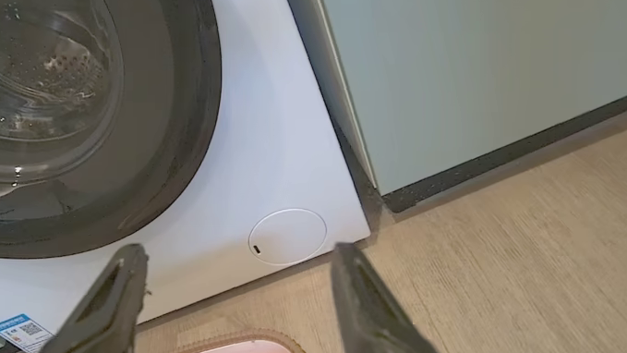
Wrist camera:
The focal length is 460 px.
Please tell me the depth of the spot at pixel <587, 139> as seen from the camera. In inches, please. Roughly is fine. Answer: about 29 inches
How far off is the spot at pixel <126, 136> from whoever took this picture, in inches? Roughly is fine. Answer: about 18 inches
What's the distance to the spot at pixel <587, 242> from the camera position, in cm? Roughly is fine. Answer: about 62 centimetres
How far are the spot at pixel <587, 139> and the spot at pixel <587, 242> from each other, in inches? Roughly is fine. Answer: about 8 inches
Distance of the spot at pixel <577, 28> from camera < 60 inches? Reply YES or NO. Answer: YES
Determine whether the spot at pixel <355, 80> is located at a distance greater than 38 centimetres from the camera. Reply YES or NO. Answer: YES
